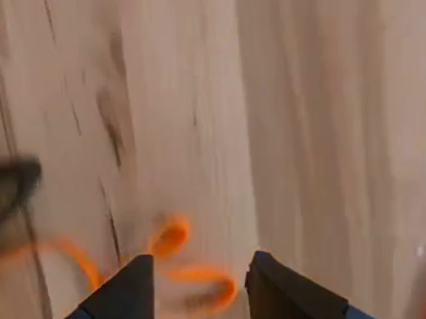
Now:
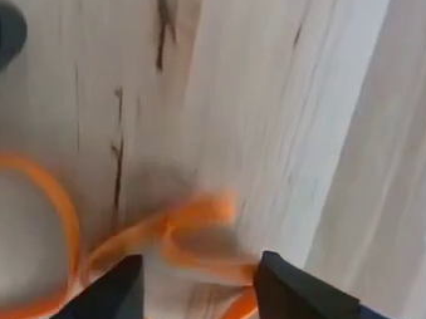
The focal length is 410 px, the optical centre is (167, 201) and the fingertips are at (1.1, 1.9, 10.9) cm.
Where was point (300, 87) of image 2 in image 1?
[208, 147]
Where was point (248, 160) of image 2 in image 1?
[191, 197]
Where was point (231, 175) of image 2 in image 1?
[183, 210]
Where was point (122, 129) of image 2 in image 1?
[108, 206]
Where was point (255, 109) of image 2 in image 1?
[184, 168]
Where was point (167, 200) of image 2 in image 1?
[148, 236]
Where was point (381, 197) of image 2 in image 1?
[295, 199]
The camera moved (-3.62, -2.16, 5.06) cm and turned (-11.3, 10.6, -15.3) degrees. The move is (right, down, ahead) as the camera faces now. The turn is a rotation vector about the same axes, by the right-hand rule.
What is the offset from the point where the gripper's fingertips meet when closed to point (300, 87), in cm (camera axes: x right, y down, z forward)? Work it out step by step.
In image 1: (208, 147)
Lens distortion: small
Corrected for the turn = (208, 147) rotated by (11.3, -10.6, 15.3) degrees = (157, 66)
Shift in x = 157 - 300 = -143 px
Pixels from centre = 157 - 167 = -10 px
Depth = (focal length · move right - pixels from centre · move ahead) / shift = (410 · (-3.62) - (-10) · 5.06) / (-143) = (-1484.2 - (-50.6)) / (-143) = -1433.6 / (-143) = 10.0 cm
Right of the camera = (x - centre x) · depth / focal length = (300 - 167) · 10.0 / 410 = 3.2 cm
Down from the camera = (y - centre y) · depth / focal length = (87 - 201) · 10.0 / 410 = -2.8 cm
Offset = (right, down, depth) - fingertips = (3.2, -2.8, 10.0) - (1.1, 1.9, 10.9) = (2.1, -4.7, -0.9) cm
Between the fingers? no
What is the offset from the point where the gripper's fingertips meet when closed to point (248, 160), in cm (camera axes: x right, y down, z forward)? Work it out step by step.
In image 1: (191, 197)
Lens distortion: small
Corrected for the turn = (191, 197) rotated by (11.3, -10.6, 15.3) degrees = (126, 112)
Shift in x = 126 - 248 = -122 px
Pixels from centre = 126 - 167 = -41 px
Depth = (focal length · move right - pixels from centre · move ahead) / shift = (410 · (-3.62) - (-41) · 5.06) / (-122) = (-1484.2 - (-207.46)) / (-122) = -1276.74 / (-122) = 10.5 cm
Right of the camera = (x - centre x) · depth / focal length = (248 - 167) · 10.5 / 410 = 2.1 cm
Down from the camera = (y - centre y) · depth / focal length = (160 - 201) · 10.5 / 410 = -1.1 cm
Offset = (right, down, depth) - fingertips = (2.1, -1.1, 10.5) - (1.1, 1.9, 10.9) = (1.0, -3.0, -0.4) cm
Between the fingers? no
